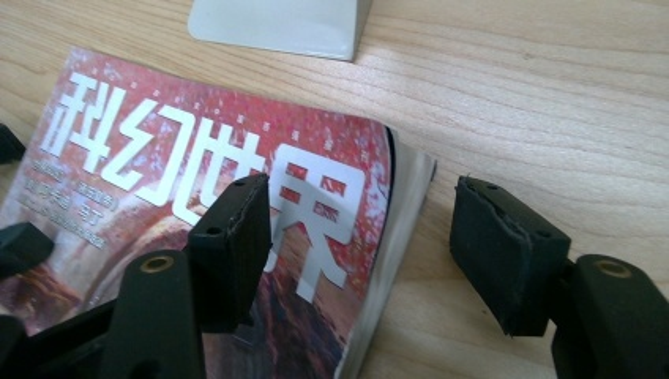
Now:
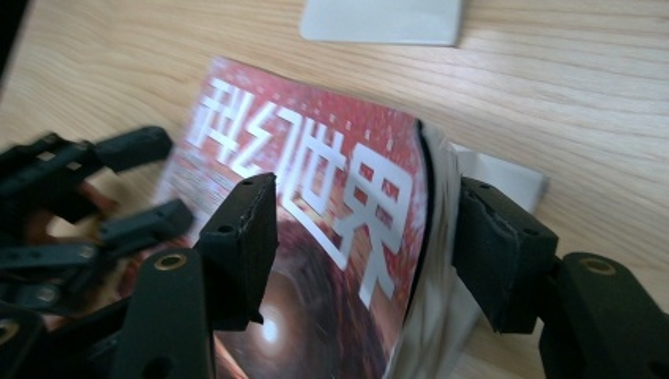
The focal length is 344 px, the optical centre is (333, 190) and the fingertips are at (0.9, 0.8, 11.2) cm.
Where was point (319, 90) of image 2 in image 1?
[218, 89]
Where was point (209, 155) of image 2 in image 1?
[72, 164]
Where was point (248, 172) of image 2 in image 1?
[124, 180]
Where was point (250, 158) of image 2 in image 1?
[126, 164]
